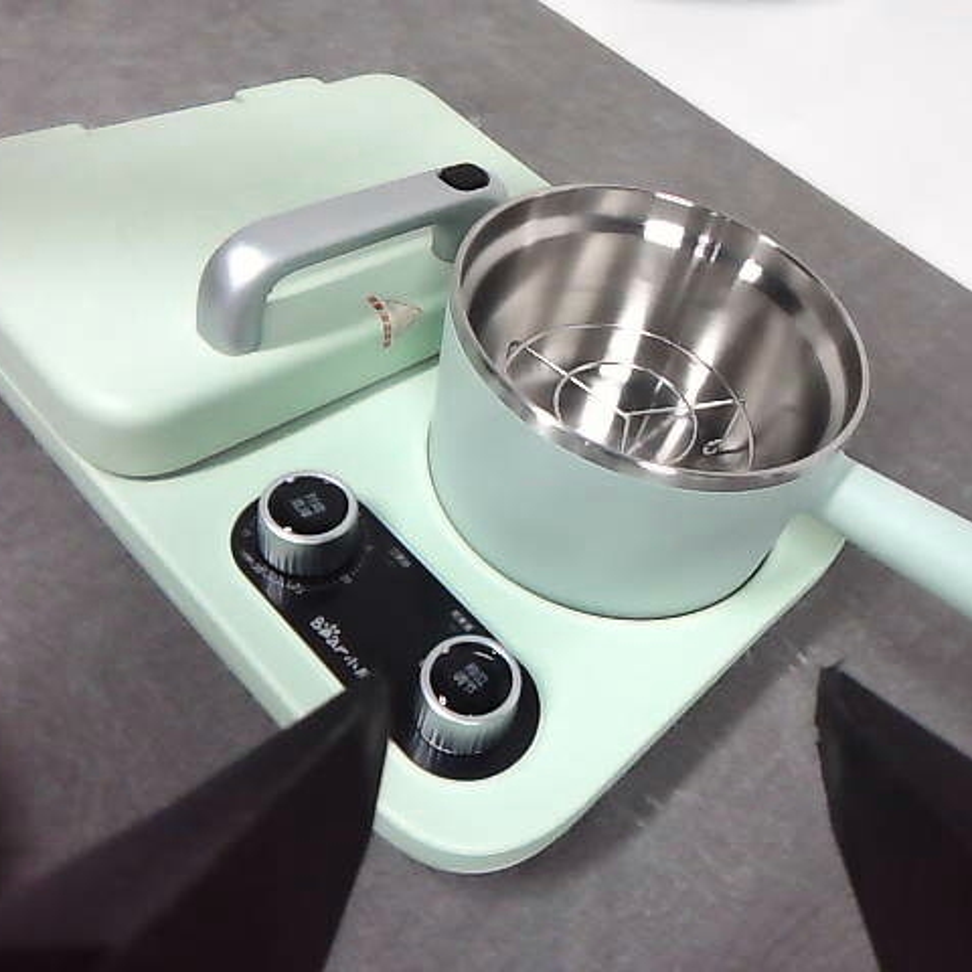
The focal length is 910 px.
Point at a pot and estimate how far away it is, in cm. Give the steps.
Pixel: (655, 379)
Edge pixels: (731, 591), (743, 225)
Apparent size = √((743 - 731)² + (591 - 225)²) = 366 px
True size ≈ 14.3 cm
Depth = focal length · true size / apparent size = 910 · 14.3 / 366 = 35.6 cm
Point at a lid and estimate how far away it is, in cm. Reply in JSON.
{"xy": [79, 231], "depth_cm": 35.2}
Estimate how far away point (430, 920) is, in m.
0.311
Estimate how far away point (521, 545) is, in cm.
32.5
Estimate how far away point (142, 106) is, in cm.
55.7
